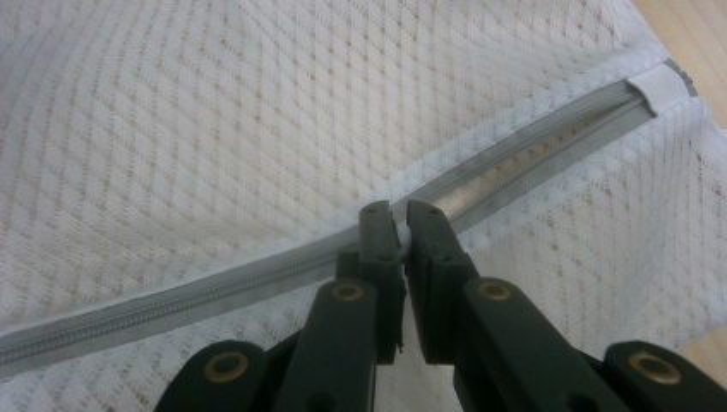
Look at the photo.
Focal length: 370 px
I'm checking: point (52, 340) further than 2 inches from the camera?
yes
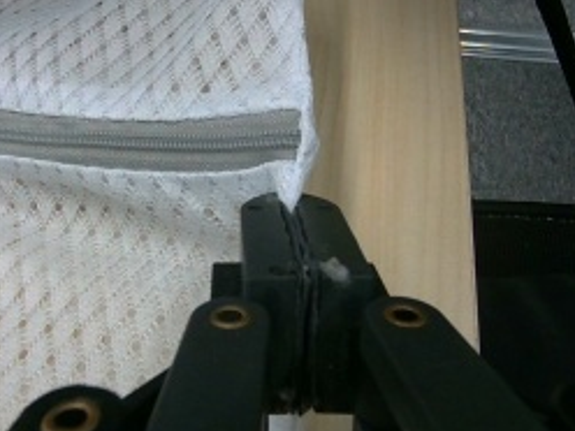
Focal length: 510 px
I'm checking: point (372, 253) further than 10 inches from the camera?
no
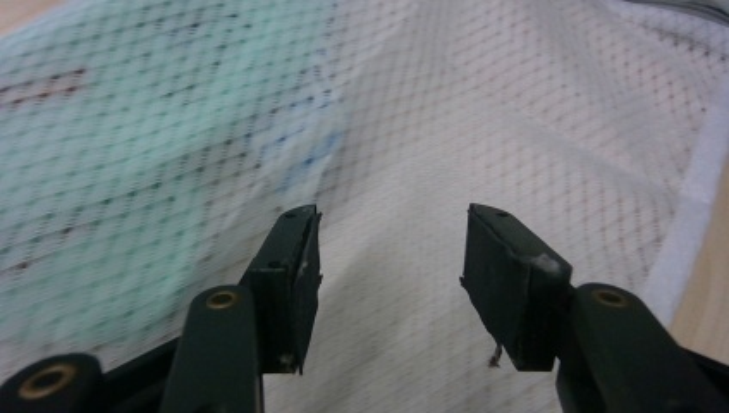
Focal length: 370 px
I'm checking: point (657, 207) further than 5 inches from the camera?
yes
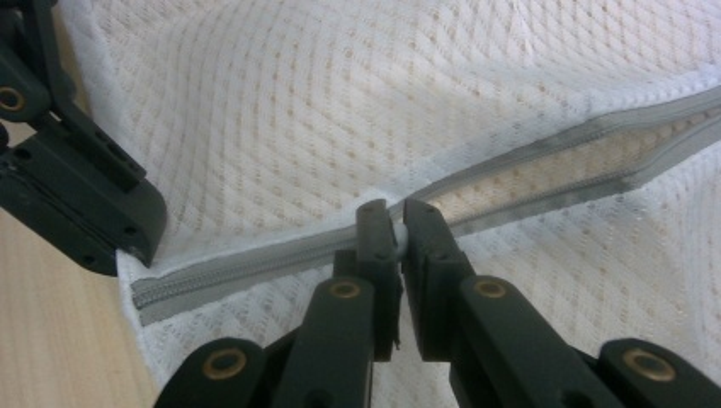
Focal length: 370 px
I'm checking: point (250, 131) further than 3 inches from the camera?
yes
